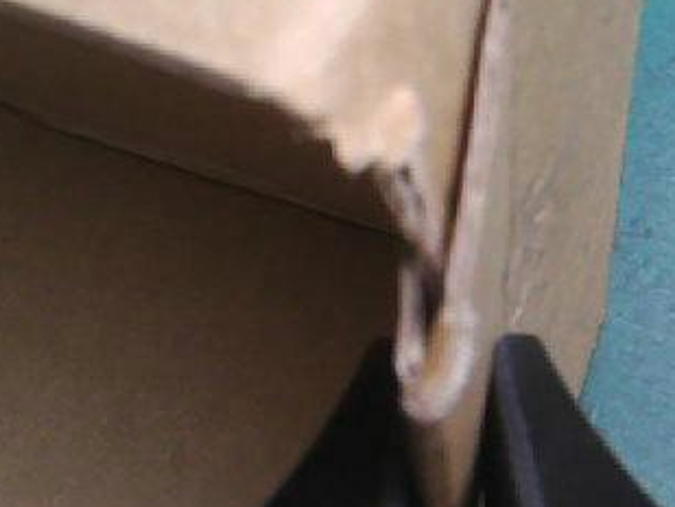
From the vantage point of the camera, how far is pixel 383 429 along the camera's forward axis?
0.099m

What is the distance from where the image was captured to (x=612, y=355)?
26.1cm

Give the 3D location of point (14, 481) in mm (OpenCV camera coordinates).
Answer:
(-63, 44, 229)

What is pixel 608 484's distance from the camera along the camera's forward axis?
0.290 ft

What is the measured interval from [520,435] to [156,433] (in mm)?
142

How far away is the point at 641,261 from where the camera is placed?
0.886 feet

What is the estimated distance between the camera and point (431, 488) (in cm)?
9.6

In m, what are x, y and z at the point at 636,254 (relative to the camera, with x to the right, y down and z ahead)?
(0.076, 0.001, 0.271)

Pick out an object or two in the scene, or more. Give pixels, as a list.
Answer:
- cover [560, 97]

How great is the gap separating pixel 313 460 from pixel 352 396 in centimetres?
1.2

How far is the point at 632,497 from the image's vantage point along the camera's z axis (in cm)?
8.7

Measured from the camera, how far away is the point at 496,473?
9.4cm

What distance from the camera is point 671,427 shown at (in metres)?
0.252
